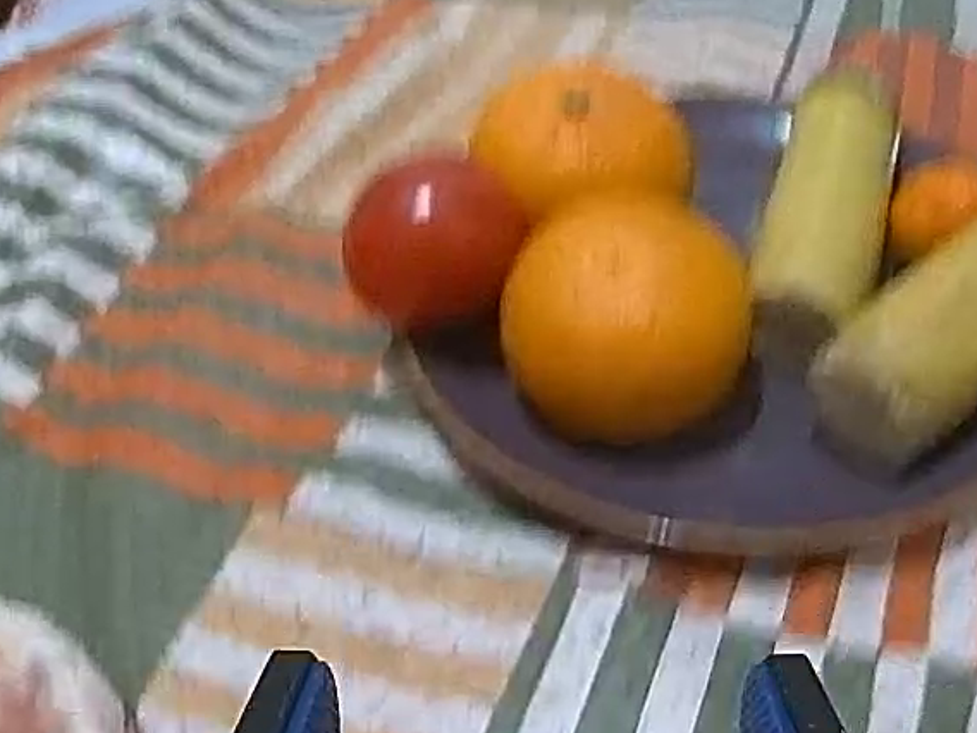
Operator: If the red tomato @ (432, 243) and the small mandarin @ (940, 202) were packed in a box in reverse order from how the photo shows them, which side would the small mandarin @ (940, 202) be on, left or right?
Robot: left
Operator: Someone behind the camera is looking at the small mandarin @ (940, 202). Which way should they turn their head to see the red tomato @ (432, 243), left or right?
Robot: left
